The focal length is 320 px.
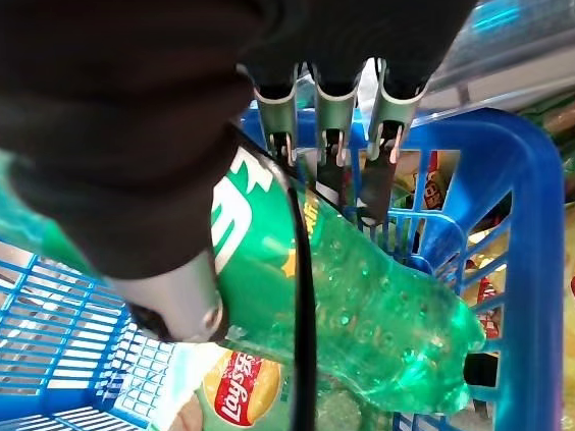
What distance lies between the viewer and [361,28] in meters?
0.070

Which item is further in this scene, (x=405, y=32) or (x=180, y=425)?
(x=180, y=425)

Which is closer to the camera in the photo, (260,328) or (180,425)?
(260,328)

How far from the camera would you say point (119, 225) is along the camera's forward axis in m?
0.058

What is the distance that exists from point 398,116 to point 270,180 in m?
0.052

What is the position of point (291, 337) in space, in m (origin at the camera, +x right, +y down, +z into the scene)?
(0.001, 0.043, 0.109)

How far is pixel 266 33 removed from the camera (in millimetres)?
62

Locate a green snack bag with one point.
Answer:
[224,395]

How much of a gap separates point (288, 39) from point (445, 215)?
19.0cm

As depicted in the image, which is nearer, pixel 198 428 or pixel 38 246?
pixel 38 246

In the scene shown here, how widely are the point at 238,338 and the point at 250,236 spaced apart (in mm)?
38

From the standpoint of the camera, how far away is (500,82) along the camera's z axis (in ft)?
0.538

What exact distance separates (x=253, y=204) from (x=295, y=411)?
2.29 inches

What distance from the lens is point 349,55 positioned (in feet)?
0.263

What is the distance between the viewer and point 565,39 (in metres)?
0.151

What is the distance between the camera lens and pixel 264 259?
0.099 m

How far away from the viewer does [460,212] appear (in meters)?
0.217

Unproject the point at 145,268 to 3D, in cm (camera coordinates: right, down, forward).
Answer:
(-3.0, 1.1, 6.8)
